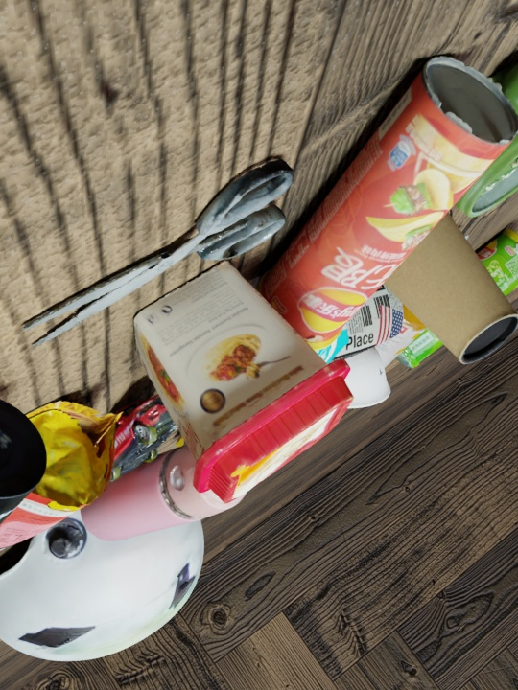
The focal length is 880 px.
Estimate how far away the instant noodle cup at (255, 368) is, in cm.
58.4
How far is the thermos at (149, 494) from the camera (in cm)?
78.1
